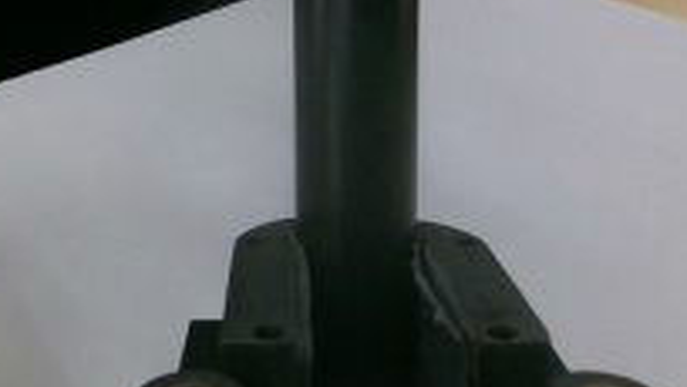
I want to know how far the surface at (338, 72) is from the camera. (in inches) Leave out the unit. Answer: 3.1
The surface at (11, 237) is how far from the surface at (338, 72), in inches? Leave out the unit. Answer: 11.6
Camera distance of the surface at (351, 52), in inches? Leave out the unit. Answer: 3.1
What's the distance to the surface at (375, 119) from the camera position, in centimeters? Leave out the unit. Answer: 8.1
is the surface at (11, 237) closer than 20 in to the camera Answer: yep
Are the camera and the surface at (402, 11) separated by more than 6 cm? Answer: yep
